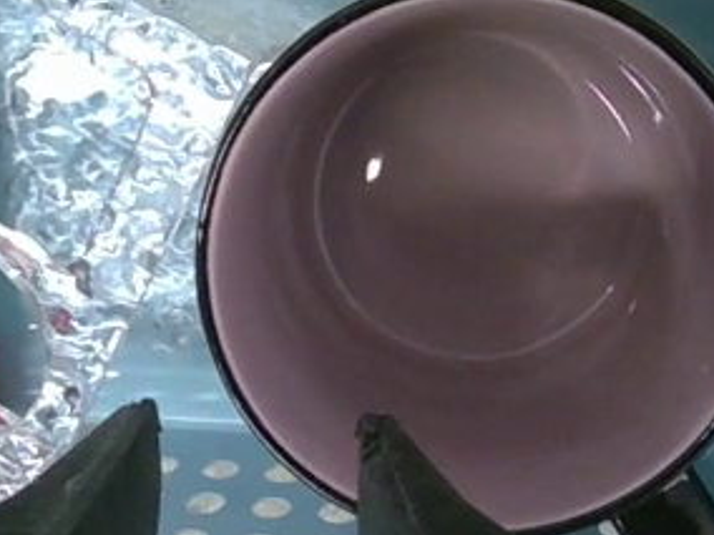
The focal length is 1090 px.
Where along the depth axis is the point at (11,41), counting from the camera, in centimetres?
25.6 centimetres

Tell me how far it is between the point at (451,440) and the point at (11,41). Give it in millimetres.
145 millimetres

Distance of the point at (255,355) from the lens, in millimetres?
181 millimetres

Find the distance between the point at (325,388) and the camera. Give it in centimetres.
19.4 centimetres

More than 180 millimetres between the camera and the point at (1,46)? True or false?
true

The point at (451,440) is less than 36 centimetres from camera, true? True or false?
true

